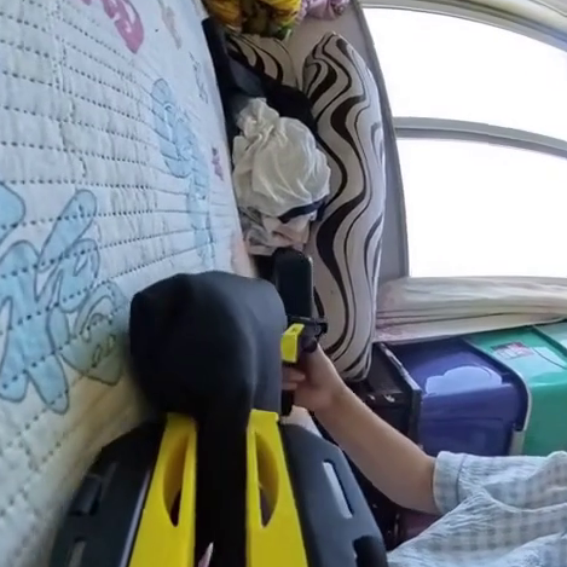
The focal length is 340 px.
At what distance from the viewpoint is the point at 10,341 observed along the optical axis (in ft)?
0.232

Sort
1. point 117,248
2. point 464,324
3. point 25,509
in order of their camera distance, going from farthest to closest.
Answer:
point 464,324 → point 117,248 → point 25,509

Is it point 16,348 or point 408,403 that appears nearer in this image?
point 16,348

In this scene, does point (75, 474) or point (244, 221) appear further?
point (244, 221)

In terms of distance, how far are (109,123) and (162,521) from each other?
6.72 inches

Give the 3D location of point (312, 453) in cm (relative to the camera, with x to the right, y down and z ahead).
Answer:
(1.0, 4.9, 9.1)

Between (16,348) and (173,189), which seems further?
(173,189)

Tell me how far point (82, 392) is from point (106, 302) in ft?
0.132

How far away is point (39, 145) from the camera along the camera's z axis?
9.6 cm

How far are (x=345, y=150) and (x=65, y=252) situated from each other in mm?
813

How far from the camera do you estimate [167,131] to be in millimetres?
238

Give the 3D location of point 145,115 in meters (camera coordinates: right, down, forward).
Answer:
(-0.078, -0.111, 0.197)

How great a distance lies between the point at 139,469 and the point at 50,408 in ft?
0.113

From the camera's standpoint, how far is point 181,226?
0.241m

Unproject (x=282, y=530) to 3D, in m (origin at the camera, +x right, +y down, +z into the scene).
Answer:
(0.002, 0.055, 0.063)

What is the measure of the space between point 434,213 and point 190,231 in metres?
1.498

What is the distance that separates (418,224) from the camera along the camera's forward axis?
150.5cm

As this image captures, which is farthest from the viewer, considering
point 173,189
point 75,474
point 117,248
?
point 173,189

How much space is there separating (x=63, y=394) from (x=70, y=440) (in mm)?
15

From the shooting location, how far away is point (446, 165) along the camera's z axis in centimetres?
153.6

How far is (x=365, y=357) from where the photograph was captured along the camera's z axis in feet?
2.762

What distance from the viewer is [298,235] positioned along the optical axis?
71.3 centimetres

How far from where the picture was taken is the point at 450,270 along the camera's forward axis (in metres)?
1.524
